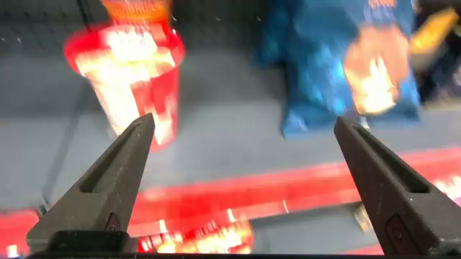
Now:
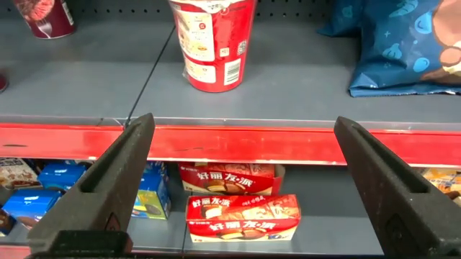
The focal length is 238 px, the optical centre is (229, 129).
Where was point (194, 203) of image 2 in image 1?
[142, 248]
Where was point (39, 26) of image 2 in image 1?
out of view
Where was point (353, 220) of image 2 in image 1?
[300, 226]
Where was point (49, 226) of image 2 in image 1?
on the gripper
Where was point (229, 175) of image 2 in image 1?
hidden
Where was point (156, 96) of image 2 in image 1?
[78, 163]
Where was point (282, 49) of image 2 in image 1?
[215, 84]
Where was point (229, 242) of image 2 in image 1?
out of view
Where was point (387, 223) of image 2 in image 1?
on the gripper
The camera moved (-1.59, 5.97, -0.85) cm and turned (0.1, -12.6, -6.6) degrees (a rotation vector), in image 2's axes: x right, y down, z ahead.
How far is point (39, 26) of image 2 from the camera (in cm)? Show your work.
In image 1: out of view, so can't triangulate
Depth by eye ≈ 38.6 cm
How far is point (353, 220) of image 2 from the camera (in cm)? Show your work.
In image 1: (300, 226)
Lens distortion: small
Corrected for the turn = (300, 226) rotated by (-0.1, 12.6, 6.6) degrees = (349, 247)
Parallax in y = 247 − 220 = 27 px
Pixels from centre = 247 − 129 = 118 px
Depth = (focal length × move down − pixels from centre × move ahead) / parallax = (238 × 5.97 − 118 × (-0.85)) / 27 = (1420.86 − (-100.3)) / 27 = 1521.16 / 27 = 56.3 cm
